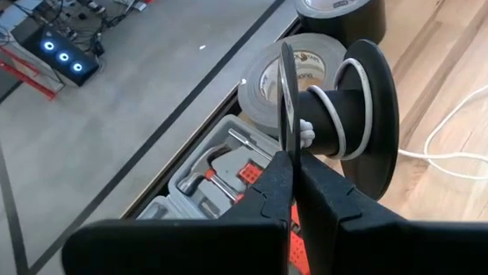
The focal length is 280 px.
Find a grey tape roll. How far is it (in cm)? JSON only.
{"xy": [340, 1], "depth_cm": 36.6}
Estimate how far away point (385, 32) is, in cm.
38.2
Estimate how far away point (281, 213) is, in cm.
6.2
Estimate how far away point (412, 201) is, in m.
0.264
